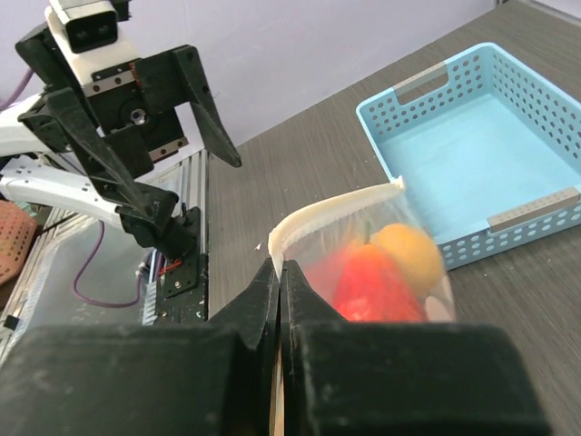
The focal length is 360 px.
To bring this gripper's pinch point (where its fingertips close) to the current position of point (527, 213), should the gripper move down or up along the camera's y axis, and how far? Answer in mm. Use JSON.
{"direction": "up", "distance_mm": 26}

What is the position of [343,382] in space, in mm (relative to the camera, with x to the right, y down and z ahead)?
(5, 14, 31)

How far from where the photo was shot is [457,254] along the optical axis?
392 mm

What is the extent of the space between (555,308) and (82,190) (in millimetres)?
631

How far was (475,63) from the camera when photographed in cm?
52.0

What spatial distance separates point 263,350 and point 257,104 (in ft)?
2.68

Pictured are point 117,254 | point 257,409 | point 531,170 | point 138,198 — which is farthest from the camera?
point 117,254

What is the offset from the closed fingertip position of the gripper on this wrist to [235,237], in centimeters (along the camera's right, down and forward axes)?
(-8.6, 0.9, 48.3)

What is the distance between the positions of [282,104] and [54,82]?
1.766 feet

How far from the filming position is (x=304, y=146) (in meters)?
0.70

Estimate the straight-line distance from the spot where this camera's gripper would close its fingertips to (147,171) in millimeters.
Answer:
259

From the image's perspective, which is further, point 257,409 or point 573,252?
point 573,252

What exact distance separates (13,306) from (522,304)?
1030 mm

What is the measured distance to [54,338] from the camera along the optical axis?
0.03m

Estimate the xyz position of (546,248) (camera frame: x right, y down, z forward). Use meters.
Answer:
(0.285, 0.029, 0.386)

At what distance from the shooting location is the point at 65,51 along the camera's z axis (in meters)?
0.30

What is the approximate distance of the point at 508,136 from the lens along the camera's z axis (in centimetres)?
49.1

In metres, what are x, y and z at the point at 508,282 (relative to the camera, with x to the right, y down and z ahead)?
(0.242, 0.065, 0.383)

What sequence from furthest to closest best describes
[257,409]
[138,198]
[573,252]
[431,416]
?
[573,252]
[138,198]
[257,409]
[431,416]

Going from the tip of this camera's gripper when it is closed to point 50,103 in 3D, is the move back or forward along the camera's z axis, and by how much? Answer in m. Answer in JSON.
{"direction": "forward", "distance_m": 0.128}

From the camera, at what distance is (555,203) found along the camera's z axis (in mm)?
326

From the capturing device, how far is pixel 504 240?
382 millimetres

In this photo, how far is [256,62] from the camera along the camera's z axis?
75.1 centimetres

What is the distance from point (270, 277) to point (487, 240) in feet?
1.12

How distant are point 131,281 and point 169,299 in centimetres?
13.5

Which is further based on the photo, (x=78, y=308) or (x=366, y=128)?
(x=78, y=308)

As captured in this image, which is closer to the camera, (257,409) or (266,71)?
(257,409)
